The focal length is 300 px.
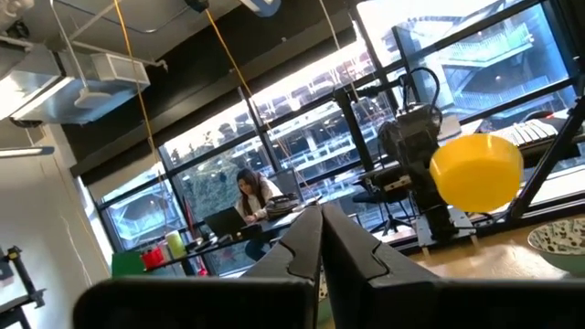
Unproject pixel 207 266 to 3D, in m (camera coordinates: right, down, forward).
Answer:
(-1.092, 1.225, 3.645)

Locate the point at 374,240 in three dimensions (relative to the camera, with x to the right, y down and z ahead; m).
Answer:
(0.020, 0.018, 0.073)

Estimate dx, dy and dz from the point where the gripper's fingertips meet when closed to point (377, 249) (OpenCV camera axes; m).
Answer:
(0.009, 0.000, -0.041)

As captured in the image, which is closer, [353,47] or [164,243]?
[164,243]

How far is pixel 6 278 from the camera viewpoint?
2.330 meters

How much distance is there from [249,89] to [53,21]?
179.7cm

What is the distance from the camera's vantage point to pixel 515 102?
2726 millimetres

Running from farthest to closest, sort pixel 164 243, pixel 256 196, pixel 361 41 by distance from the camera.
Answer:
pixel 361 41 > pixel 256 196 > pixel 164 243

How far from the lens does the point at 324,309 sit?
55.4 centimetres

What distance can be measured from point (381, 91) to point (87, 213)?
4014mm

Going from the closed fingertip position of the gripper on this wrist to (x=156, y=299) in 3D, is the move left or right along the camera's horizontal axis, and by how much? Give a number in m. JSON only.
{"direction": "left", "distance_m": 0.026}

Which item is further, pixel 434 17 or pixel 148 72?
pixel 148 72

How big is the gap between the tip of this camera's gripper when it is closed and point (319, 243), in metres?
0.037

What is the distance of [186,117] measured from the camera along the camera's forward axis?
11.622 feet

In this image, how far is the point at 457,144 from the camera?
481 mm

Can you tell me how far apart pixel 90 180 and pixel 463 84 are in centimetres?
461.9

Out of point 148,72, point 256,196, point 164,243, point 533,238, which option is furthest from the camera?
point 148,72

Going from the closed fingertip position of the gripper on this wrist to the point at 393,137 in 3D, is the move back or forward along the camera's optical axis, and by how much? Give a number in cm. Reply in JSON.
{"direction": "forward", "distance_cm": 49.8}

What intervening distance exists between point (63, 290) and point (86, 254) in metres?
0.436

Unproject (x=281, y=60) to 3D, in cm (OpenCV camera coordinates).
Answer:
(-14.9, -111.3, 308.0)

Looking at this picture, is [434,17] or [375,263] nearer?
[375,263]

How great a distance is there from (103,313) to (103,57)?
3.488m

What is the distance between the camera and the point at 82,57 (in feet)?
9.049

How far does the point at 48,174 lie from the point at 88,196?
50.1 centimetres

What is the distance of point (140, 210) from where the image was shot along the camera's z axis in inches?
153.64

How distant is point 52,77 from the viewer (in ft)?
8.419

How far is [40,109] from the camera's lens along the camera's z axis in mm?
2931
